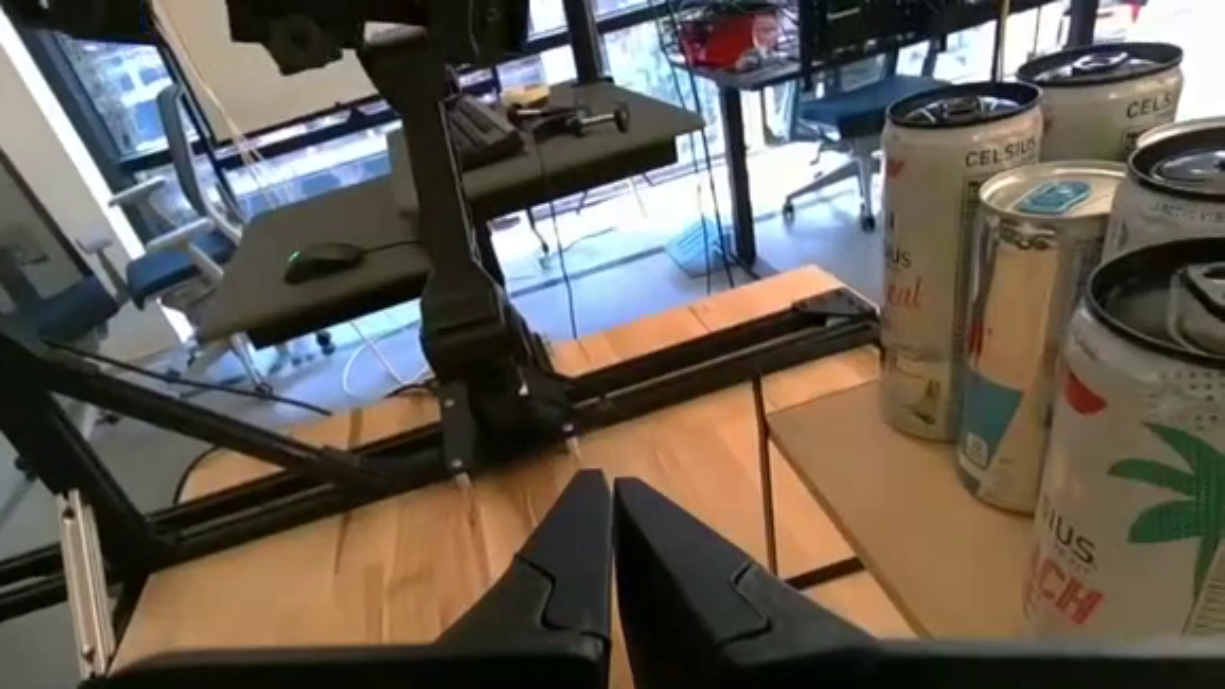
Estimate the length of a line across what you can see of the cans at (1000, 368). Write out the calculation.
Actual span ≈ 13.7 cm
Endpoints: (970, 485), (1056, 159)
Span in the image = √((1056 − 970)² + (485 − 159)²) = 337 px
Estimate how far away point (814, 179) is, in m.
3.06
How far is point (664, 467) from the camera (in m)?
0.59
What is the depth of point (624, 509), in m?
0.09
